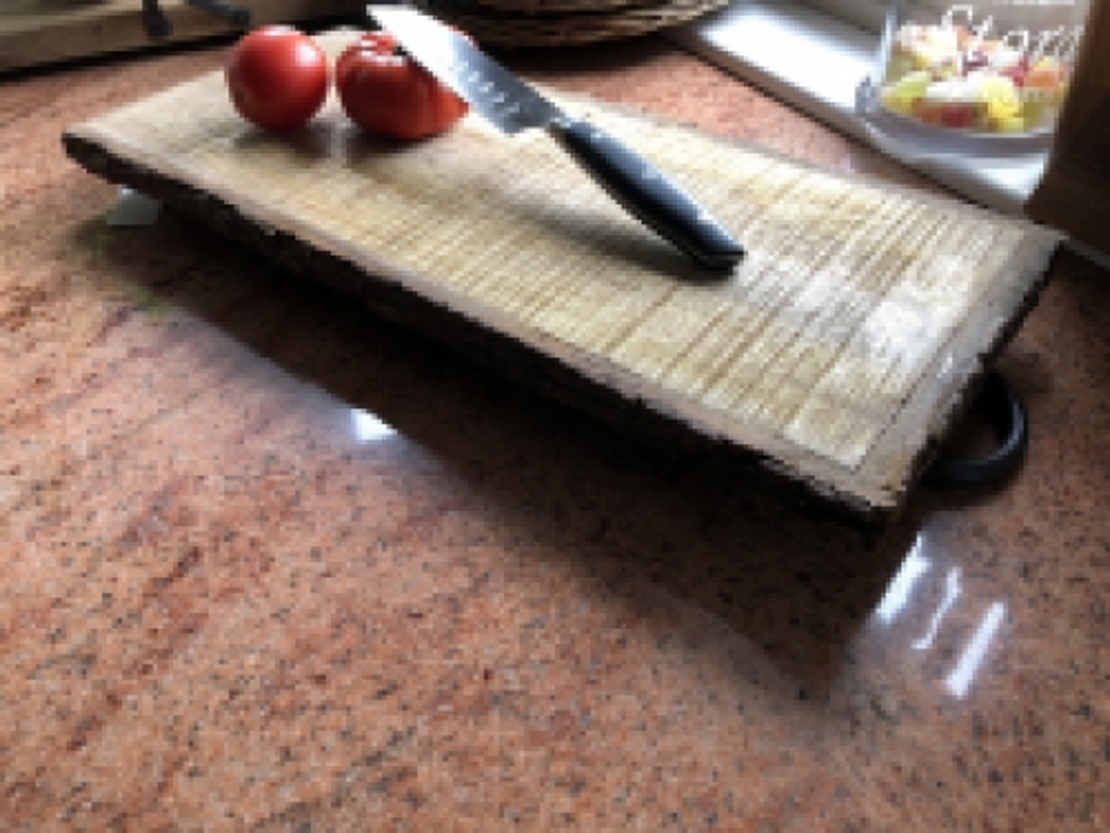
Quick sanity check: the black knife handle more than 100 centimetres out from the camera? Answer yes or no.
No.
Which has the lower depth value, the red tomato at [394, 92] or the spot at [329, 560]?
The spot at [329, 560].
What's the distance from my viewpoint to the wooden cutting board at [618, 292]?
Around 70.4 centimetres.
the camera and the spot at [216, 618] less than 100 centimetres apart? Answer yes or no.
Yes.
